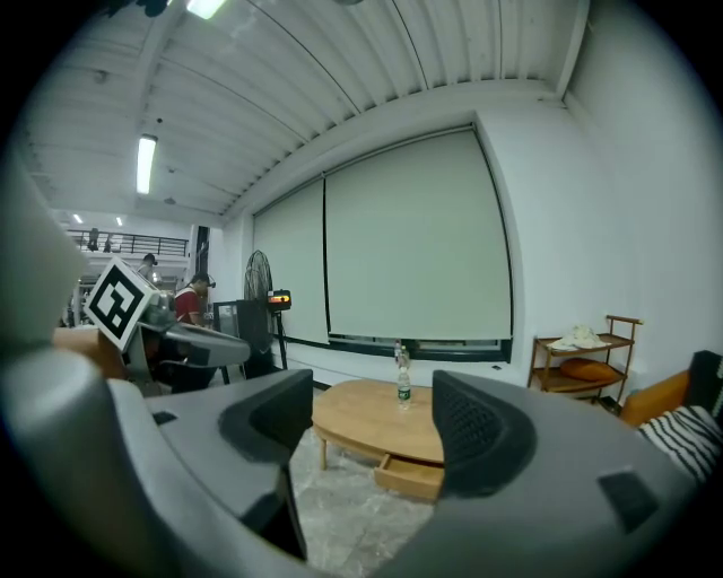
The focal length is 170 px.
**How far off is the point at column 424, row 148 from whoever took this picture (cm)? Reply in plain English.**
In camera coordinates, the point at column 424, row 148 has a depth of 138.3 centimeters.

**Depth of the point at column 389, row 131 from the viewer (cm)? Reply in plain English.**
From where the picture was taken, the point at column 389, row 131 is about 135.1 centimeters away.

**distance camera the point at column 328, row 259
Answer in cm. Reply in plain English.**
Along the camera's viewing axis, the point at column 328, row 259 is 190.8 centimeters out.

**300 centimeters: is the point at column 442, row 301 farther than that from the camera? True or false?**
False

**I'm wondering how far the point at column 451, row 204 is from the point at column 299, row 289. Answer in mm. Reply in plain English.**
A straight line from the point at column 299, row 289 to the point at column 451, row 204 would be 1953 millimeters long.

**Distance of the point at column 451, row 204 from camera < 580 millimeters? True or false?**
False

